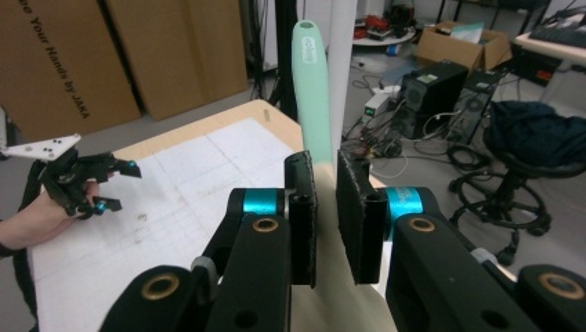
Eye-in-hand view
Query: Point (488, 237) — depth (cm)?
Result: 126.6 cm
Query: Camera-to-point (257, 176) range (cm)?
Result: 62.6 cm
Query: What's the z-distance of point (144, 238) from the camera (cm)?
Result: 51.4 cm
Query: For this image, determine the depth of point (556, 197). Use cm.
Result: 143.7 cm
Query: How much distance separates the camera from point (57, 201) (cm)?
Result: 45.6 cm
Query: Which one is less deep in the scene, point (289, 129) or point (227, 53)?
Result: Point (289, 129)
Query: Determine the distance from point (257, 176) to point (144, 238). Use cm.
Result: 23.8 cm
